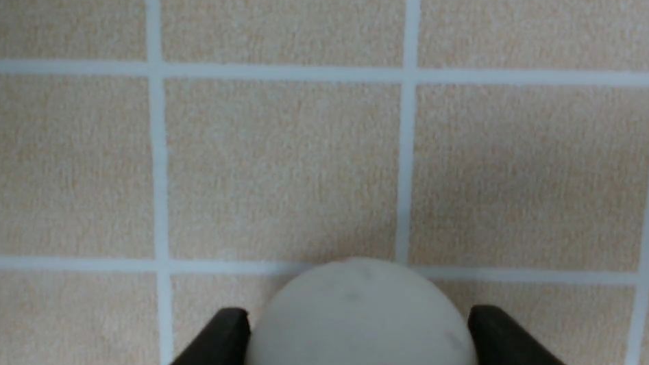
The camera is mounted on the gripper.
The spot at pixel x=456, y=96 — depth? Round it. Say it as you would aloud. Twelve centimetres
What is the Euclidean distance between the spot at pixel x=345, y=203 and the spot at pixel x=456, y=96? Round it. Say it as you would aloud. Three centimetres
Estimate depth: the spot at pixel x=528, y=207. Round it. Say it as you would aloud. Twelve centimetres
